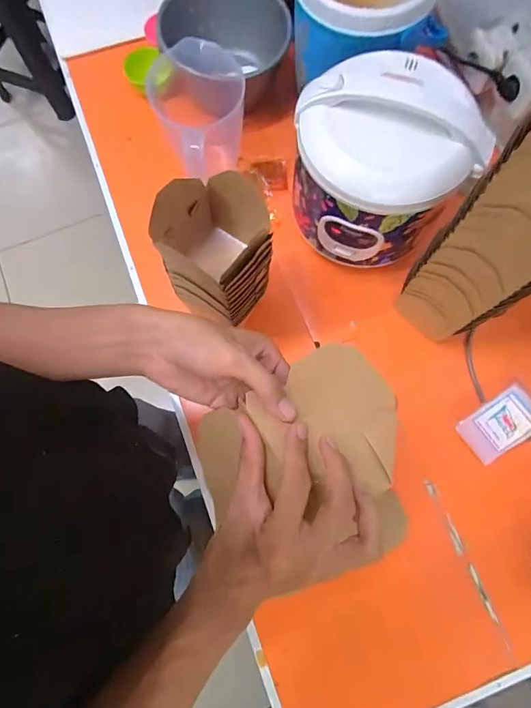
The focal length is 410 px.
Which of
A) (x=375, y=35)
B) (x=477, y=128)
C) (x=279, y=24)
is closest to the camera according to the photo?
(x=477, y=128)

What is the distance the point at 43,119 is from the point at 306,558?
208.3 cm

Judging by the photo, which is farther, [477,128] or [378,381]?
[477,128]

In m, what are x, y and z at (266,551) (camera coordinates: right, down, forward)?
(0.001, 0.133, 0.273)

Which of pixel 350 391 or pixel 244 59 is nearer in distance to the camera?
pixel 350 391

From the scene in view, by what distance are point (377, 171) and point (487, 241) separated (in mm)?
170

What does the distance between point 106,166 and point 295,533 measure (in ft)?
3.04

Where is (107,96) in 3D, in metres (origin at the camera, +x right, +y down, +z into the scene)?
(-0.322, -0.525, 0.826)

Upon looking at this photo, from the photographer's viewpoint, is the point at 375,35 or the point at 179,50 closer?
the point at 375,35

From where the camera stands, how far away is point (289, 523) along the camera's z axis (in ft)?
0.92

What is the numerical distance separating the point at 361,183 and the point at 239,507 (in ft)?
1.44

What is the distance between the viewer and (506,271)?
0.46 meters

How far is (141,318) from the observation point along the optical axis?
0.34 metres

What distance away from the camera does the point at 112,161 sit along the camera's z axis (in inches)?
35.66

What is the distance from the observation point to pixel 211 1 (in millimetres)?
741

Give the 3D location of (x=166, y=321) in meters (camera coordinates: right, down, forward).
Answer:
(-0.079, -0.026, 0.324)

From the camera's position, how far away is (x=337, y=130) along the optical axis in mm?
532

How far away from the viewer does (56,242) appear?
161.1 cm

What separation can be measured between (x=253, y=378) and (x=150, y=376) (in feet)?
0.30

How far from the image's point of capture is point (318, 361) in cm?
35.6

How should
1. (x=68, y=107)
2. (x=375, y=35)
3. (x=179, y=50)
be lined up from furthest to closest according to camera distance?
(x=68, y=107), (x=179, y=50), (x=375, y=35)

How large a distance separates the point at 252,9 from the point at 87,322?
748mm

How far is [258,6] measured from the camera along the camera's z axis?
753mm
